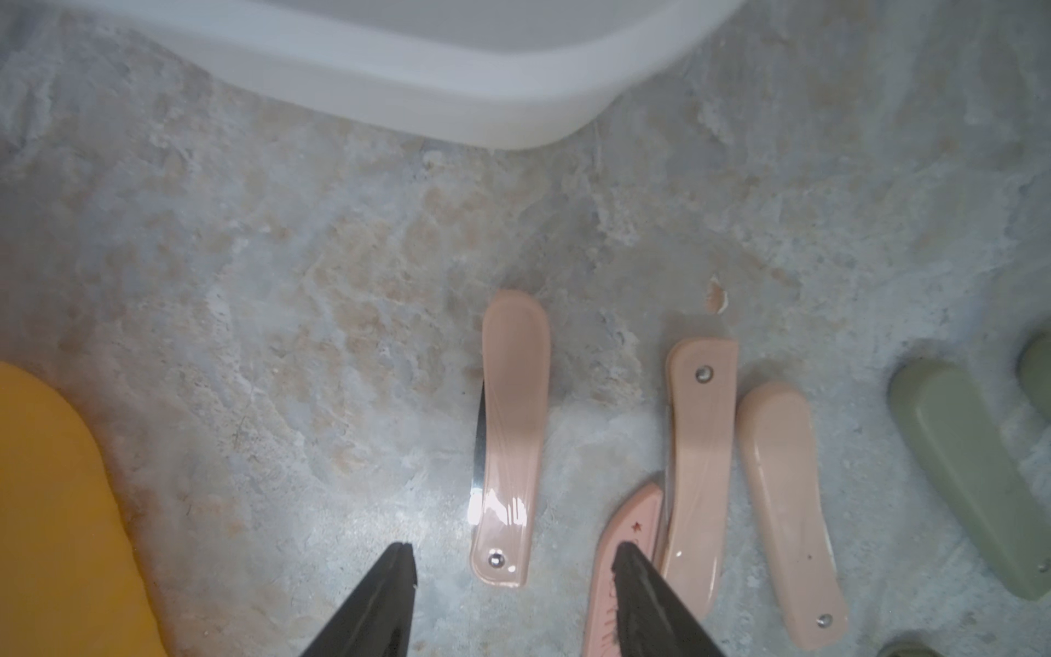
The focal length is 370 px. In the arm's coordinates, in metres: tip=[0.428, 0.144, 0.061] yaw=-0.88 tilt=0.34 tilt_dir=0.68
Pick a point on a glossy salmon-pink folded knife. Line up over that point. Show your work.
Glossy salmon-pink folded knife: pixel (512, 433)
Spot straight below the gripper: (513, 484)
Offset right in the image ≈ 0.000 m
Offset up in the image ≈ 0.017 m
Image right, in the arm's axes = (cos(yaw), sin(yaw)) = (cos(-0.88), sin(-0.88)) = (0.637, -0.771)
Image up, in the arm's axes = (-sin(yaw), cos(yaw)) = (0.771, 0.637)
Move = offset right × image right + offset up × image up = 0.000 × (0.637, -0.771) + 0.017 × (0.771, 0.637) = (0.013, 0.011) m
Goal = tip + move = (0.428, 0.144) + (0.013, 0.011) = (0.441, 0.155) m
Distance to move = √(0.013² + 0.011²) = 0.017 m
Lined up before moving (within 0.02 m)? 0.017 < 0.02, so yes
